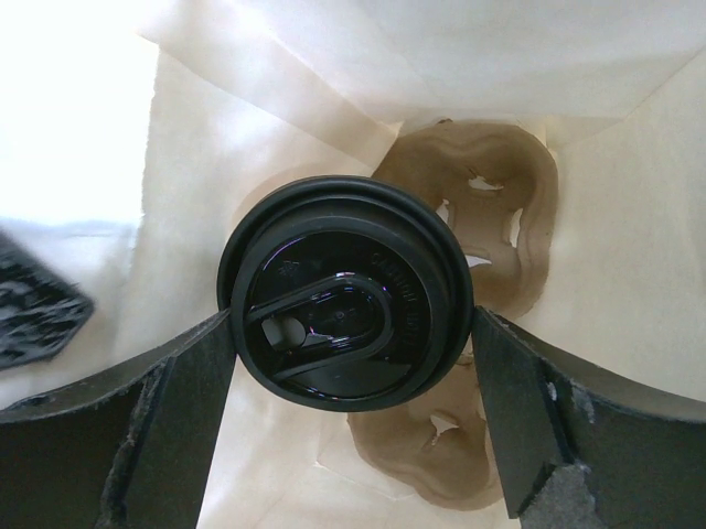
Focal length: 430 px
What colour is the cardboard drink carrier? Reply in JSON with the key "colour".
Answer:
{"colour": "brown"}
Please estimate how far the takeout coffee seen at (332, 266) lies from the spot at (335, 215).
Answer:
1.8 cm
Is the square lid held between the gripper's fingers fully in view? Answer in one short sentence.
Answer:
The lid is fully in view, but it's round, not square.
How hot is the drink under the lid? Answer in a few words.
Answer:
Can't tell from the photo.
